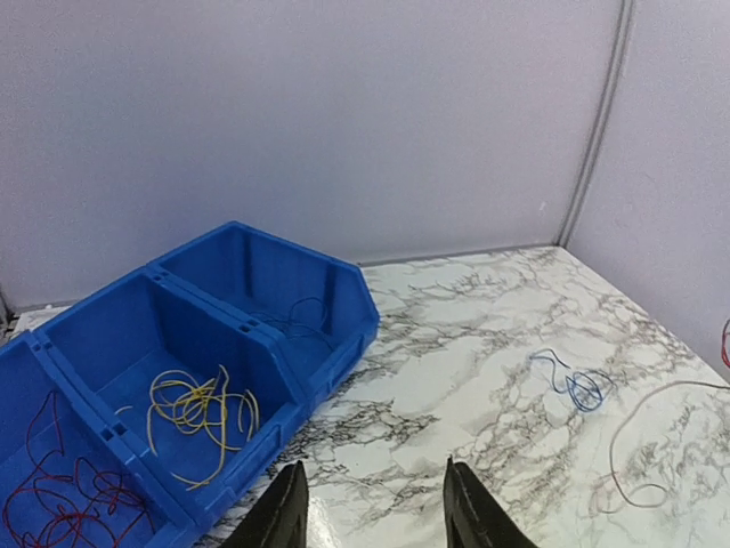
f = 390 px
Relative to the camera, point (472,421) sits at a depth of forty-one centimetres.
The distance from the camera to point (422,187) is sixty-six centimetres.
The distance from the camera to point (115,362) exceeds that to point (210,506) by thirteen centimetres.
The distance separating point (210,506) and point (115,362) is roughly twenty-three centimetres.
